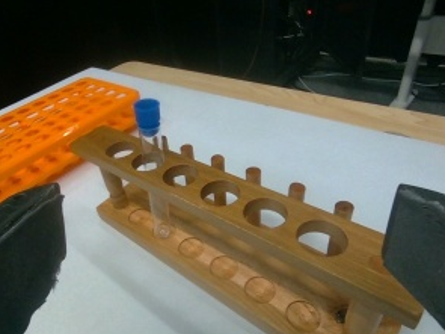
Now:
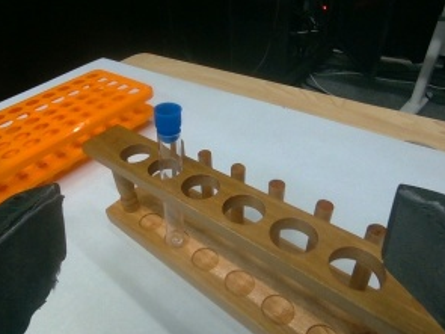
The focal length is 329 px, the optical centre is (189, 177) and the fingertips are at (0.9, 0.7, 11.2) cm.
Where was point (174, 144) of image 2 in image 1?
[156, 139]
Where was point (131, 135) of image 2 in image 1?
[117, 133]
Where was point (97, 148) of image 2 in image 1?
[84, 147]
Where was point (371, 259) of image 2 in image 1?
[336, 230]
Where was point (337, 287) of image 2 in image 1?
[303, 255]
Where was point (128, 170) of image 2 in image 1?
[113, 164]
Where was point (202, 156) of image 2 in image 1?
[185, 150]
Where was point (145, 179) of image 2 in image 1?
[129, 171]
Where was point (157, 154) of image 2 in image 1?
[140, 149]
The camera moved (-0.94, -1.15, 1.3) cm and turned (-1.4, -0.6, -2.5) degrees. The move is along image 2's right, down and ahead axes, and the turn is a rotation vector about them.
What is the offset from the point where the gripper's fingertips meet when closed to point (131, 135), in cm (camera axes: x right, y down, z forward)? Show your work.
In image 1: (117, 133)
Lens distortion: small
Without the rotation = (117, 133) rotated by (1.4, 0.6, 2.5) degrees = (123, 122)
Parallax in y = 122 - 135 = -13 px
Pixels from centre = 122 - 177 = -55 px
Depth = (focal length * move down - pixels from centre * move ahead) / parallax = (329 * (-1.15) - (-55) * 1.3) / (-13) = (-378.35 - (-71.5)) / (-13) = -306.85 / (-13) = 23.6 cm
Right of the camera = (x - centre x) * depth / focal length = (131 - 189) * 23.6 / 329 = -4.2 cm
Down from the camera = (y - centre y) * depth / focal length = (135 - 177) * 23.6 / 329 = -3.0 cm
Offset = (right, down, depth) - fingertips = (-4.2, -3.0, 23.6) - (0.9, 0.7, 11.2) = (-5.1, -3.7, 12.4) cm
Between the fingers? no
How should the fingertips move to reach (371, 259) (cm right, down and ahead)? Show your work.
In image 1: (336, 230)
Lens distortion: small
Without the rotation = (336, 230) rotated by (1.4, 0.6, 2.5) degrees = (337, 228)
Parallax in x = 337 - 371 = -34 px
Pixels from centre = 337 - 189 = 148 px
Depth = (focal length * move right - pixels from centre * move ahead) / parallax = (329 * (-0.94) - 148 * 1.3) / (-34) = (-309.26 - 192.4) / (-34) = -501.66 / (-34) = 14.8 cm
Right of the camera = (x - centre x) * depth / focal length = (371 - 189) * 14.8 / 329 = 8.2 cm
Down from the camera = (y - centre y) * depth / focal length = (259 - 177) * 14.8 / 329 = 3.7 cm
Offset = (right, down, depth) - fingertips = (8.2, 3.7, 14.8) - (0.9, 0.7, 11.2) = (7.3, 3.0, 3.6) cm
Between the fingers? no
